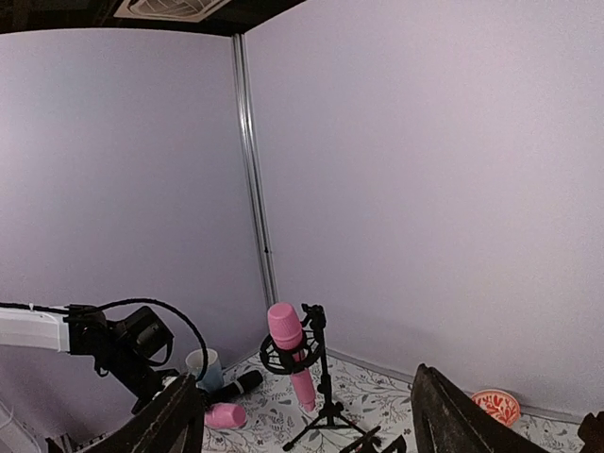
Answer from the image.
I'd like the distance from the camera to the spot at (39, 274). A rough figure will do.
0.52 m
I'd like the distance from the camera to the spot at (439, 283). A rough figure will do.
0.63 m
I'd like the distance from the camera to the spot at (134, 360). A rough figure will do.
0.43 m
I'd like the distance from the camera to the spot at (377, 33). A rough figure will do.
0.58 m
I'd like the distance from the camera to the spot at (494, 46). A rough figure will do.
0.44 m
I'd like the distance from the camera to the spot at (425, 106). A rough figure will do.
0.56 m
